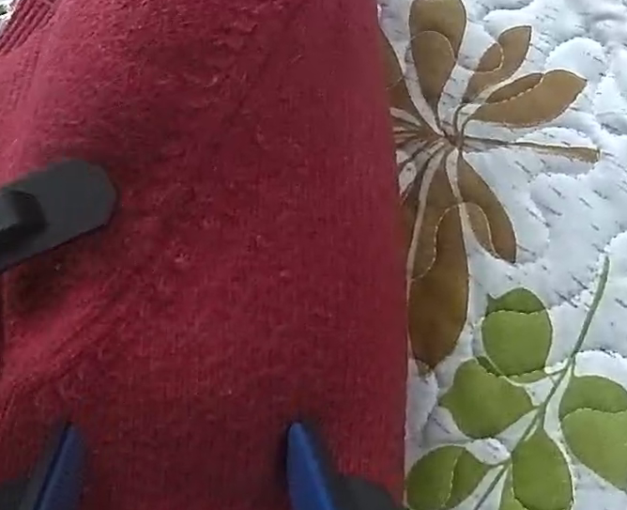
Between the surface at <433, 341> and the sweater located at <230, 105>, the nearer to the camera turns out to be the sweater located at <230, 105>.
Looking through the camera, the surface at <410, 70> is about 7.3 inches away.
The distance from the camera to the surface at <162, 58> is 5.2 inches.
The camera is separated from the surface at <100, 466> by 4.3 inches.
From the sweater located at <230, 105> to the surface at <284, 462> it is 3.2 inches.
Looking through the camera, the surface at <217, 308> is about 4.8 inches away.
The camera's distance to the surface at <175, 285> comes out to 4.8 inches.
